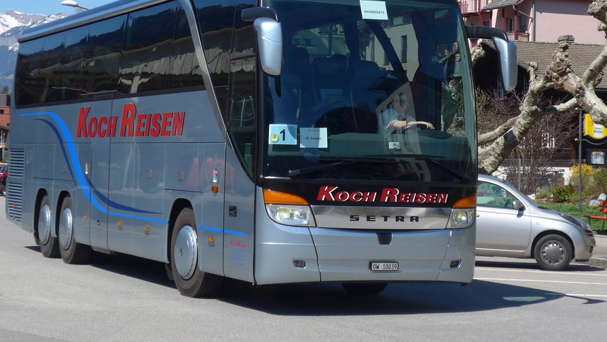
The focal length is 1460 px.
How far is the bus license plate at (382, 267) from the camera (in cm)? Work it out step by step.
Edge pixels: (369, 266), (399, 266)
Physical size ≈ 30.1 cm
Apparent size = 399 − 369 = 30 px
Depth = focal length × physical size ÷ apparent size = 1460 × 30.1 ÷ 30 = 1464.9 cm
